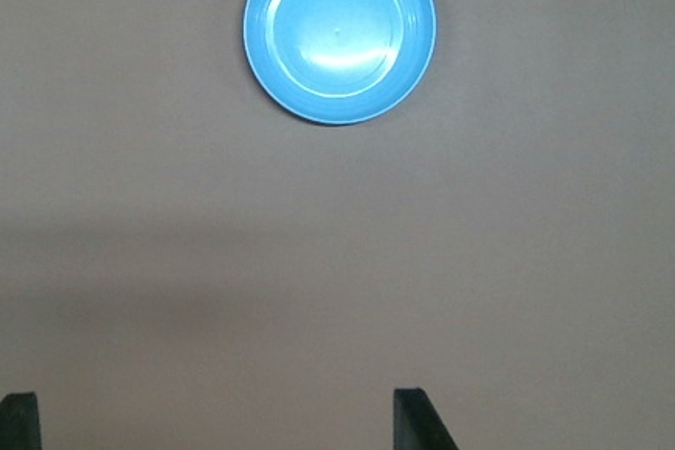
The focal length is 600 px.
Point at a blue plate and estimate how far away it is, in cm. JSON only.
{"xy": [339, 14], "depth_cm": 63.3}
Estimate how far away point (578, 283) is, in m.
0.65
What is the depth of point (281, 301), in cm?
66.0
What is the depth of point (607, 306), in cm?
64.7
